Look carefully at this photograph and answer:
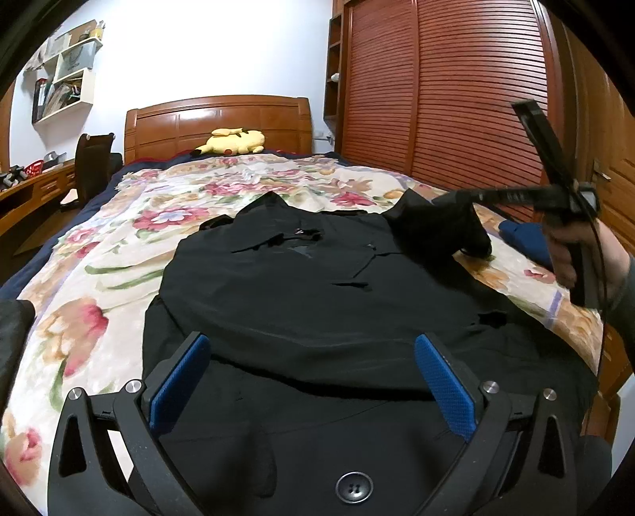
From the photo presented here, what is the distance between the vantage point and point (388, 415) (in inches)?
6.01

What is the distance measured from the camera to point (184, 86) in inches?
48.58

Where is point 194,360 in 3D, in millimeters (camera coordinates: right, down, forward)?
(-49, 39, 90)

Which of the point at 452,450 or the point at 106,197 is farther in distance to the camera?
the point at 106,197

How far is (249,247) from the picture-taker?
1.279ft

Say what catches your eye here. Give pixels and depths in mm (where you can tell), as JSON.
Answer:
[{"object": "floral bedspread", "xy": [99, 286]}, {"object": "coat button", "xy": [354, 487]}, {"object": "black coat", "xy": [318, 302], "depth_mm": 281}, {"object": "headboard", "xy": [216, 119], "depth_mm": 1414}]

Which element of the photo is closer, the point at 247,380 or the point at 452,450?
the point at 452,450

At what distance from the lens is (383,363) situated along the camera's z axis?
18.5 cm

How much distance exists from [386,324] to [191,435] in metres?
0.213

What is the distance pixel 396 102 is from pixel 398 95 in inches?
1.62

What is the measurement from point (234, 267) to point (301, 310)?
108 mm

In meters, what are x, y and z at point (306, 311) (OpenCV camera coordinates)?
(-0.006, 0.048, 0.266)

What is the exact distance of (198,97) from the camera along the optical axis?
4.337 feet

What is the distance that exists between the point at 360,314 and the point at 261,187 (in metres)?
0.690

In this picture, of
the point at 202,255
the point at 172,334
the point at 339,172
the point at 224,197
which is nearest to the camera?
the point at 172,334

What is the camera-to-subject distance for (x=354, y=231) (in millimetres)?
460

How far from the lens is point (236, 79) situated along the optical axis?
1.371 meters

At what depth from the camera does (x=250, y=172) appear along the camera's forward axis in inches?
42.16
